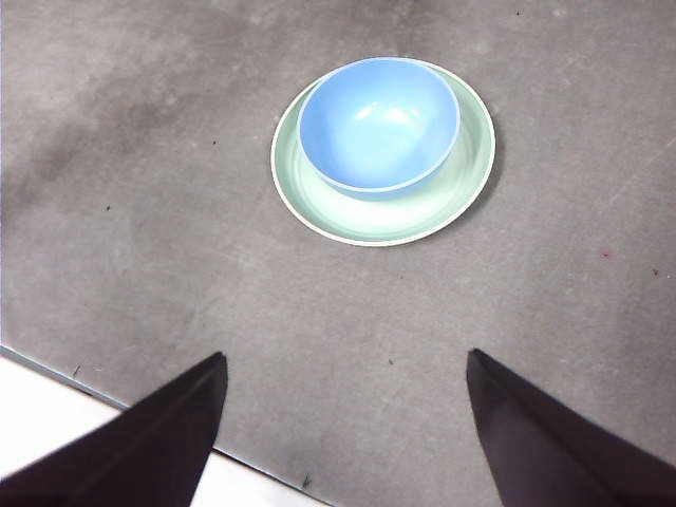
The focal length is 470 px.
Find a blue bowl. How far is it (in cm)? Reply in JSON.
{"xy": [378, 124], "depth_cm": 46.8}
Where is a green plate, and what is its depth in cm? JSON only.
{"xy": [409, 217], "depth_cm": 42.2}
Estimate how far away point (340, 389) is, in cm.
37.2
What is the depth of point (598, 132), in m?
0.433
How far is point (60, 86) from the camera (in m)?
0.550
